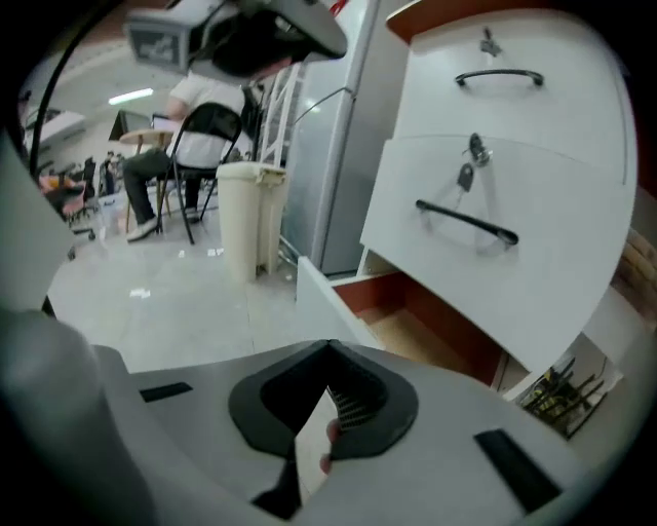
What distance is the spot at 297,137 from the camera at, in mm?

607 millimeters

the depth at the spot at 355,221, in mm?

588 millimeters

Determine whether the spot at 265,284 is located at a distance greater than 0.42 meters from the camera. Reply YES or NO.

YES

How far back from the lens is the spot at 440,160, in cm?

13.6 centimeters

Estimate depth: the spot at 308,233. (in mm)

579 millimeters

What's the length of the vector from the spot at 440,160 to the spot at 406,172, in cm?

5.0 centimeters

